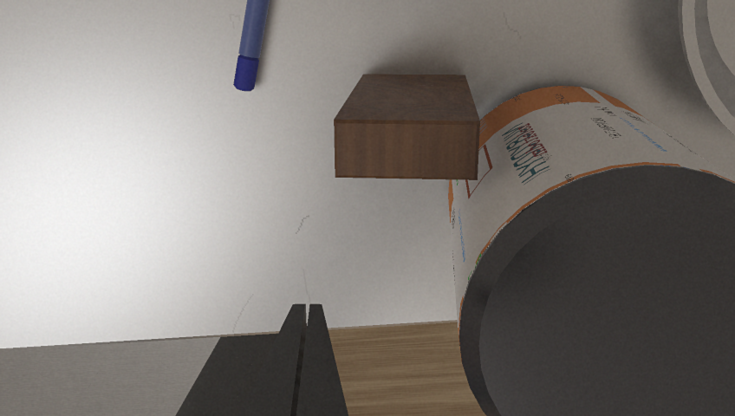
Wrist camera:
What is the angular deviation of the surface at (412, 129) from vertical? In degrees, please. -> 90
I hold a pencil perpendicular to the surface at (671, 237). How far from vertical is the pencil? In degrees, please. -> 0
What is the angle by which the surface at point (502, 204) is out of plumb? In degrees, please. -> 0
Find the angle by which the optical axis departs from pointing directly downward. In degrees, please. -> 19
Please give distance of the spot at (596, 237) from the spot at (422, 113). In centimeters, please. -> 6
